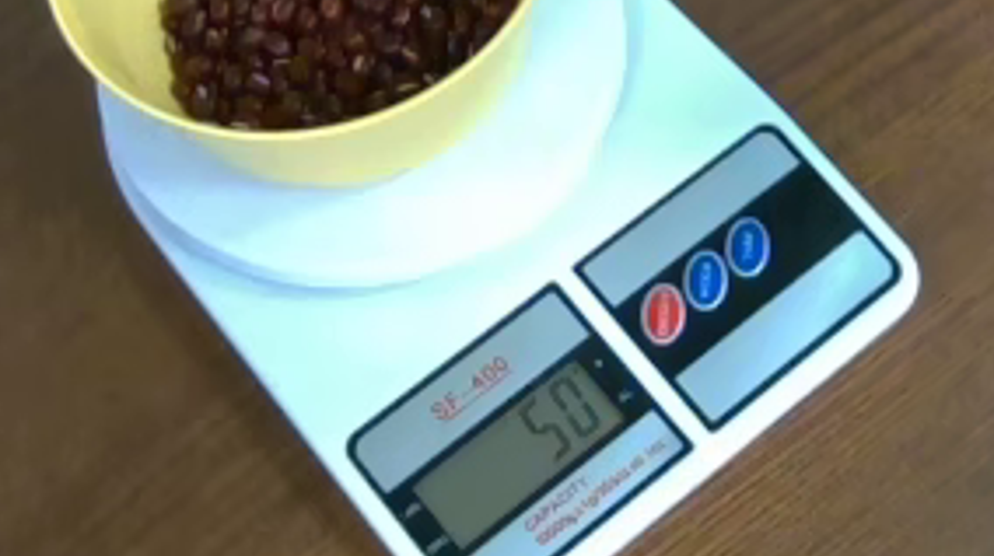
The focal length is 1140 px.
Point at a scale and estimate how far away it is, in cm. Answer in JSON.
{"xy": [530, 323], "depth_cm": 29.0}
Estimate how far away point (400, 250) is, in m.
0.285
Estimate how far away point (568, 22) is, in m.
0.301
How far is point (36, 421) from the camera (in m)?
0.311
